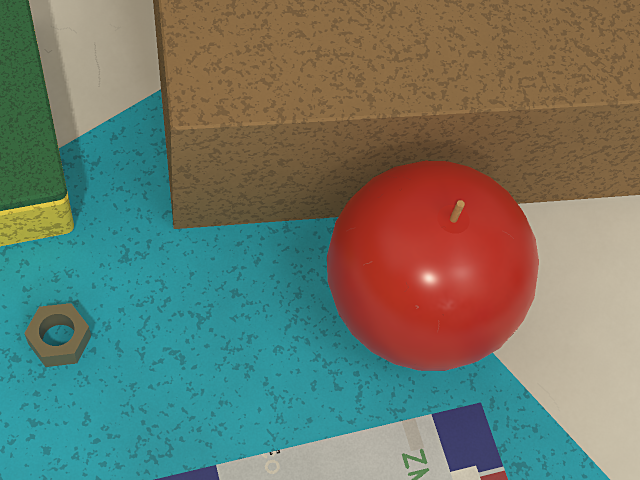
> Checking: how far is the nut seen at 51,320 from my camera right now in centimetres? Leave out the unit.
36.8
> Please report the distance between the lens and the point at 186,50. In centimetres, please. Leave out the unit.
35.0
> what depth is the point at 266,368 at
In centimetres, please. Leave out the unit.
37.5
> is the point at 366,66 more distant from the lens than the point at 575,199
(yes/no)
No
> Between the point at 272,265 and the nut seen at 51,320, what's the distance in centimetres? Leave out the unit.
8.4
> What is the depth value of the point at 176,331 in centimetres? Leave out the unit.
37.7
